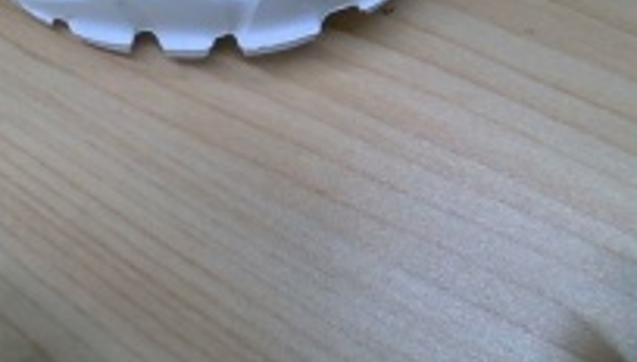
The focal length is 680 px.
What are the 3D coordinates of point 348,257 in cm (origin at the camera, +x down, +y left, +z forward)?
(1.2, -0.4, 10.6)

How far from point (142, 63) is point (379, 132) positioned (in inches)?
1.73

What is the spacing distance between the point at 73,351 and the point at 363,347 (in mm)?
42

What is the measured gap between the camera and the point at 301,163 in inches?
4.46

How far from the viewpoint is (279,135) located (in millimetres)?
116

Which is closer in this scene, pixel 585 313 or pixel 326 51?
pixel 585 313

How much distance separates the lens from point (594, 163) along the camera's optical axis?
11.8cm

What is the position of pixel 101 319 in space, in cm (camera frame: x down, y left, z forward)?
(2.1, 3.2, 9.7)

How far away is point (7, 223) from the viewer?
0.10m

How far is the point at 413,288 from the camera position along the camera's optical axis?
0.10m

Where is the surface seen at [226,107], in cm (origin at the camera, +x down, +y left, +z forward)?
(-1.3, 1.6, 11.8)

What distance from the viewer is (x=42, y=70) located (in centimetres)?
11.9

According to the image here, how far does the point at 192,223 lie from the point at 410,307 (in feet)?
0.12

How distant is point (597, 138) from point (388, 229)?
1.60 inches

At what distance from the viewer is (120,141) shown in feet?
0.37

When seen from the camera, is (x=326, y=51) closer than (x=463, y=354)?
No

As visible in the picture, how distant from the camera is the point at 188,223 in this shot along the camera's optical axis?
0.11m

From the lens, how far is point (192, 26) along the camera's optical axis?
11.3cm

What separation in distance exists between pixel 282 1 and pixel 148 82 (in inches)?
1.13

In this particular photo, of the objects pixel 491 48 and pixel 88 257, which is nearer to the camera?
pixel 88 257

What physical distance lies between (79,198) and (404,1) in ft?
0.23
